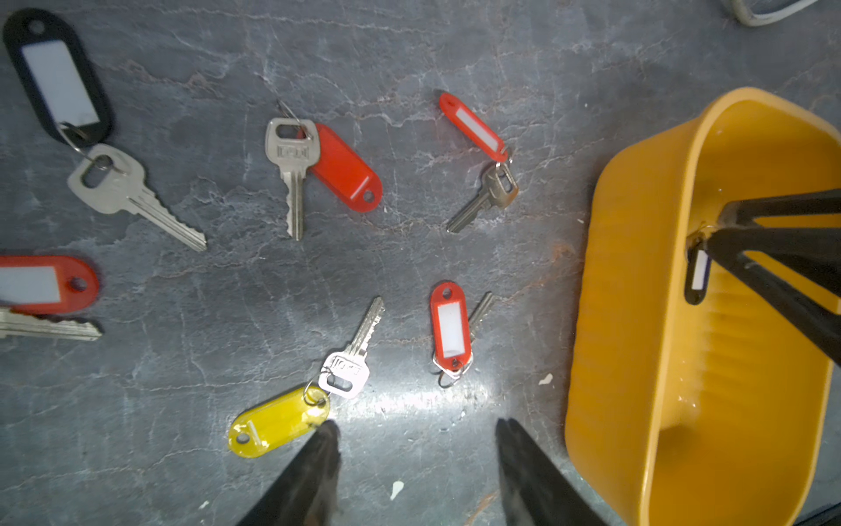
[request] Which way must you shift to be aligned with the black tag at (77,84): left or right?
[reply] left
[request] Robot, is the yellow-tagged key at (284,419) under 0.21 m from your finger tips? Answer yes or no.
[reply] Yes.
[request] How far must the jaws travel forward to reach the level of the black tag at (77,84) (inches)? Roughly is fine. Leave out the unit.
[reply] 3
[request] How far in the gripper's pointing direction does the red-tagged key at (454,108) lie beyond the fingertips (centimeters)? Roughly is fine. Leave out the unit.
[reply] 12
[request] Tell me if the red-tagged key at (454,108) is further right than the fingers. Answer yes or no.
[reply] Yes.
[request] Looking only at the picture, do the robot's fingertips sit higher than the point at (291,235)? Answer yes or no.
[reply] No.
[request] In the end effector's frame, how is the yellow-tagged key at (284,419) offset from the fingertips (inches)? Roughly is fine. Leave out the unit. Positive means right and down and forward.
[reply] -3, 2, 2
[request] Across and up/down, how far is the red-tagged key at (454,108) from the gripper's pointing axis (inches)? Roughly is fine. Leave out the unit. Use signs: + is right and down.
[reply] 1, -3
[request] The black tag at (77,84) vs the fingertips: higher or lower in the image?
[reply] Higher.
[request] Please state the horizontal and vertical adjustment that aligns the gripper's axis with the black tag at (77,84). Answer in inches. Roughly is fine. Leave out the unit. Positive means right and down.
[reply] -5, -4
